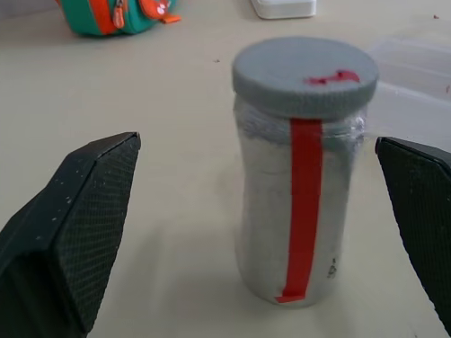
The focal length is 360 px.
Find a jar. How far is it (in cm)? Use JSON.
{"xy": [302, 214], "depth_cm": 12.5}
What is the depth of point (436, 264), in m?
0.07
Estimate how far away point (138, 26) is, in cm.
47.2
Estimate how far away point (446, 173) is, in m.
0.07
